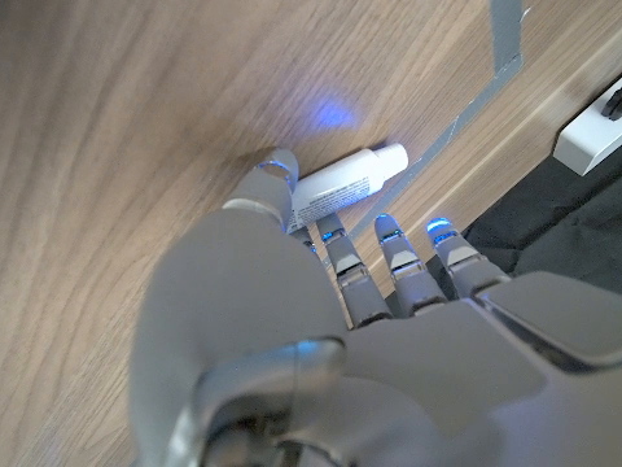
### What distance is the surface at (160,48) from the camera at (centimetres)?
approx. 9.0 centimetres

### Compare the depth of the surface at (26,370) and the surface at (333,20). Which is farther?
the surface at (26,370)

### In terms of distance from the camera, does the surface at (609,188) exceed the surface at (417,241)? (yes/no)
yes

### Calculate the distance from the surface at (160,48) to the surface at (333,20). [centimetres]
approx. 6.5 centimetres

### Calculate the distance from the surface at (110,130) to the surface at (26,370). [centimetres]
approx. 15.0 centimetres

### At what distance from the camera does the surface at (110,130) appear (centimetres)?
approx. 9.8 centimetres

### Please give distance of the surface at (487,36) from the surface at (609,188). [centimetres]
approx. 43.4 centimetres

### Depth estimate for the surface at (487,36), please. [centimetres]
approx. 17.1 centimetres

